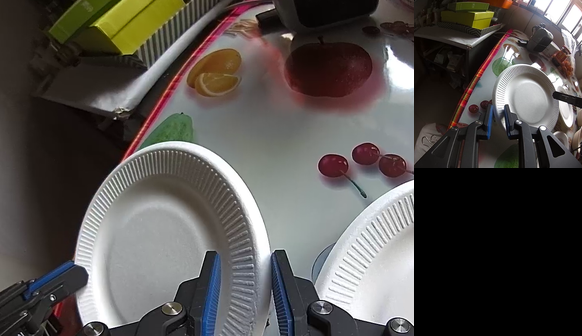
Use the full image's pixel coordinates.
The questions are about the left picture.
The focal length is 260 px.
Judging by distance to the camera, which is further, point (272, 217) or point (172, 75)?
point (172, 75)

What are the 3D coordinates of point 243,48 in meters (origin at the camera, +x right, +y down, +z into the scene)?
(0.037, -0.135, 0.268)

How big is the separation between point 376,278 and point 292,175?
0.297 ft

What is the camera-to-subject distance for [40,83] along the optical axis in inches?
29.78

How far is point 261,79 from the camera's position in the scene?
231mm

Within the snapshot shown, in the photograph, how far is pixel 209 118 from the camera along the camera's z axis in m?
0.237

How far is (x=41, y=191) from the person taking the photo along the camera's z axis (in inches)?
34.73

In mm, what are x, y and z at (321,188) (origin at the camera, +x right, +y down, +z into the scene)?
(75, 13, 158)

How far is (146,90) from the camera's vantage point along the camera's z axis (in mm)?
366

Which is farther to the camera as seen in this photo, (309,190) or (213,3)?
(213,3)

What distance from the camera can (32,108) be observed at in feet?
2.615

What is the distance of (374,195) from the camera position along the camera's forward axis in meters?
0.138

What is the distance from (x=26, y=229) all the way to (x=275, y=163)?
1045 millimetres

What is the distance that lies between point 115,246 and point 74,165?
93.3cm

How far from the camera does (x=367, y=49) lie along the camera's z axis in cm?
19.1

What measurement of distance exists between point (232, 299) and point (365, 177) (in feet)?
0.371

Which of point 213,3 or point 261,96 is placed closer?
point 261,96
